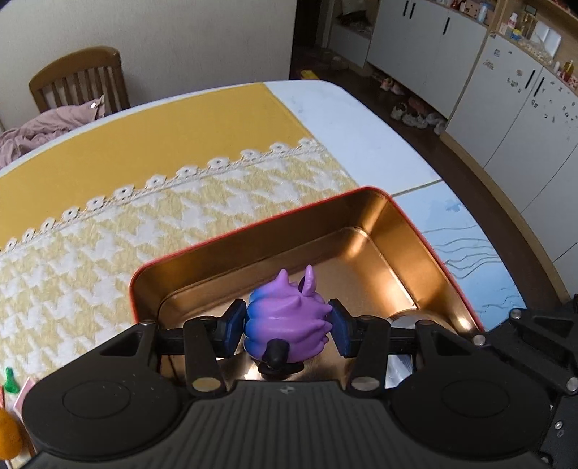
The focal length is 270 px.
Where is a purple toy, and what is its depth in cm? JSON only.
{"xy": [284, 311], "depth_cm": 12.2}
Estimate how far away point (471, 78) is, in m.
1.21
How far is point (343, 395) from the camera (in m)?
0.06
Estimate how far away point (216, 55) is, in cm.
85.6
